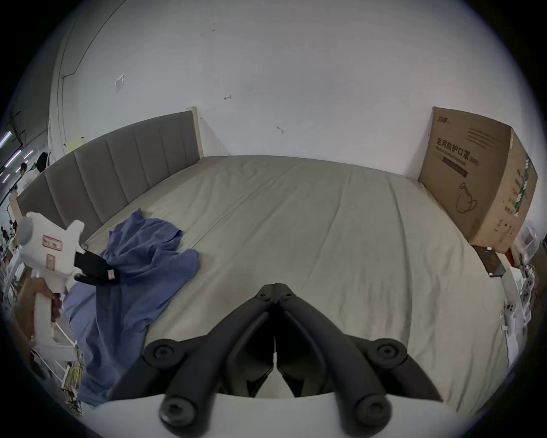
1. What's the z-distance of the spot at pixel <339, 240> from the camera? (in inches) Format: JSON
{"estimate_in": 14.2}
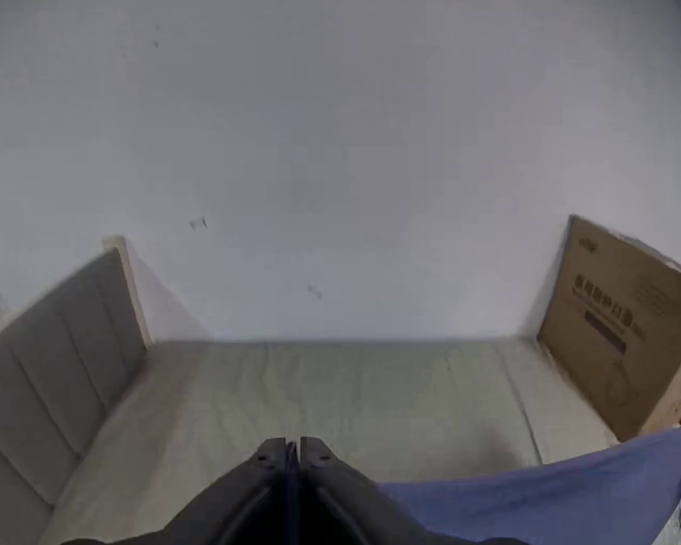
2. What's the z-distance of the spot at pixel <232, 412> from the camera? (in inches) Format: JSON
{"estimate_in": 25.7}
